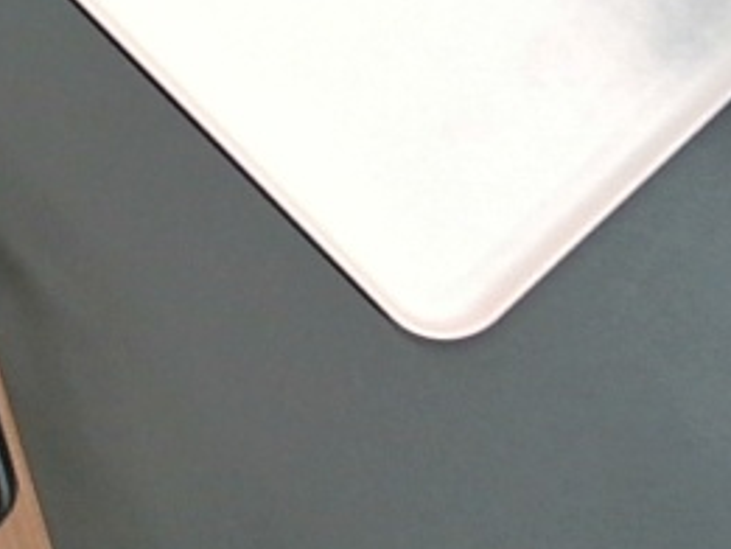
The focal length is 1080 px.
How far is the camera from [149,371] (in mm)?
525

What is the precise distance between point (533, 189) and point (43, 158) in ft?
0.770

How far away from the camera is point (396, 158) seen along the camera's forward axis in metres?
0.519

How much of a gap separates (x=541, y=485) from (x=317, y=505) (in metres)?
0.110

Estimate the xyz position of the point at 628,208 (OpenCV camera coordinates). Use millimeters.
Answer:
(122, -32, 532)

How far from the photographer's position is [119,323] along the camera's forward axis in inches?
20.48

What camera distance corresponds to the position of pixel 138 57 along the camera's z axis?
1.612ft

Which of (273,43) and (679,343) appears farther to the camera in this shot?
(679,343)

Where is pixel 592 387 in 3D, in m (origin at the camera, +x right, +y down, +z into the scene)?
(0.107, 0.055, 0.544)

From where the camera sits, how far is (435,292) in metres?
0.529

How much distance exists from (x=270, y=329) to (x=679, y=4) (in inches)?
9.59

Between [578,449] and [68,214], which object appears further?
[578,449]

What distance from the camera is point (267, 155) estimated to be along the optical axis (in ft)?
1.682

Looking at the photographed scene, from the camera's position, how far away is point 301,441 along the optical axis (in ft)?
1.761

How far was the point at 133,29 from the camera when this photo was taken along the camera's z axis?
49.9 cm

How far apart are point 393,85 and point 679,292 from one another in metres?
0.169

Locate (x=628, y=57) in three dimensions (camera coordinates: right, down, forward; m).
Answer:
(0.121, -0.102, 0.521)

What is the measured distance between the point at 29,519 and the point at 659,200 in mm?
337

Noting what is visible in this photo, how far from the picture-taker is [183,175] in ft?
1.679
